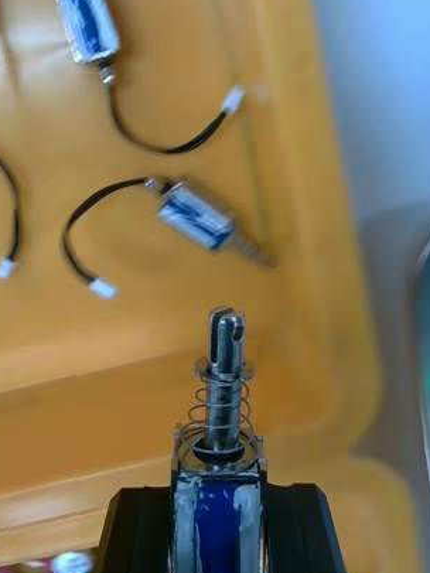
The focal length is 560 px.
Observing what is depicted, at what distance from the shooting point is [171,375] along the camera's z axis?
0.785 ft

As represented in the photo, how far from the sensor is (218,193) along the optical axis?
0.742 feet

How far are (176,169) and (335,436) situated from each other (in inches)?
4.60

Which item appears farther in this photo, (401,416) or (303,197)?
(401,416)

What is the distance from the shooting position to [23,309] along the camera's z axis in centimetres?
24.1

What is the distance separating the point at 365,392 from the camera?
18.5 centimetres

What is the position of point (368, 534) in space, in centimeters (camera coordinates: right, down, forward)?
(5.5, 8.8, 20.5)

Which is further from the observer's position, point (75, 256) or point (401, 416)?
point (401, 416)

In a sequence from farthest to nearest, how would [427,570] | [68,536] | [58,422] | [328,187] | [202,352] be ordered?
[427,570], [202,352], [58,422], [68,536], [328,187]

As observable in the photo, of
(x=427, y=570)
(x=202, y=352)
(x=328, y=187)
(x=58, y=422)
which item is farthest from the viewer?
(x=427, y=570)

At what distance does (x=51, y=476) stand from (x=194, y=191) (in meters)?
0.117

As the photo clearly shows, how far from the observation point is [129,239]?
23.3 cm

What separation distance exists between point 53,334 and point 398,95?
0.579ft

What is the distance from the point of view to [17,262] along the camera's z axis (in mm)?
234

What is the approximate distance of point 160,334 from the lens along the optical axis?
24.7 cm

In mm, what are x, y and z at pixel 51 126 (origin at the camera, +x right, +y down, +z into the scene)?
(-64, -63, 214)

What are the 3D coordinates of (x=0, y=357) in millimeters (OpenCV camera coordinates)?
(-94, 31, 248)

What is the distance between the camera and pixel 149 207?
0.228 metres

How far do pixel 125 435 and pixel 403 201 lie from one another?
146 millimetres

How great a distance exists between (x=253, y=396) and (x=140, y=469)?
48 millimetres

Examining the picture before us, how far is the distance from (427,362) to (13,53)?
20.4cm

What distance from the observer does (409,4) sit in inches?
8.05
